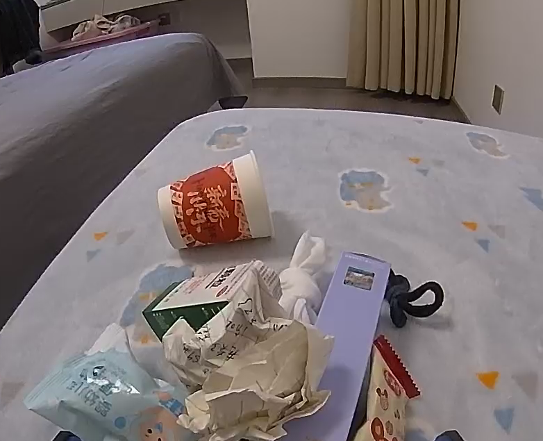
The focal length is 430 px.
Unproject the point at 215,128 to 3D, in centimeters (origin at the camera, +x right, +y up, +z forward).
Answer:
(-7.6, 13.0, 58.6)

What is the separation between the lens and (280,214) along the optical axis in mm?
388

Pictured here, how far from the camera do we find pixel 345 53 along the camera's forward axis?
2157mm

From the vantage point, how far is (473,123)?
1.673 m

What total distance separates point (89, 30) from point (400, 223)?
2.624 m

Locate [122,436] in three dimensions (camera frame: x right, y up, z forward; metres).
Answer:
(-0.074, -0.102, 0.180)

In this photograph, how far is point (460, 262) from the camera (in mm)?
321

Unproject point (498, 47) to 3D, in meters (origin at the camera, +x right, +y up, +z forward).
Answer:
(0.805, 0.682, 1.319)

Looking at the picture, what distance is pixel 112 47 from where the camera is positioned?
135.5cm

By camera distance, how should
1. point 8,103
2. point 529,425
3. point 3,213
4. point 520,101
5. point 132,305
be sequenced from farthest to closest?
point 520,101 > point 8,103 > point 3,213 > point 132,305 > point 529,425

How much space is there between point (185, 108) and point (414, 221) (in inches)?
39.85

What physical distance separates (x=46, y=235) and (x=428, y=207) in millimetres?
633

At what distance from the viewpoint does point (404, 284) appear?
293mm

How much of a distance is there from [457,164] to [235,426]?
16.65 inches

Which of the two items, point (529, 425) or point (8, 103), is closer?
point (529, 425)

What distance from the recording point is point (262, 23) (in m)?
2.158

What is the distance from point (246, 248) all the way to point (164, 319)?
114 millimetres

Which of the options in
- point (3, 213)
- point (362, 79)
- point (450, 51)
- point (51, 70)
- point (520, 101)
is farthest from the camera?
point (362, 79)

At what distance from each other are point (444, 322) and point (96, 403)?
0.732 feet

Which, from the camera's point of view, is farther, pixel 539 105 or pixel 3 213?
pixel 539 105

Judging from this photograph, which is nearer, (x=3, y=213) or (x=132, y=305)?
(x=132, y=305)

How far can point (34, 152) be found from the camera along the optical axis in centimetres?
67.7

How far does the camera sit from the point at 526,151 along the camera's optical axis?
0.520m
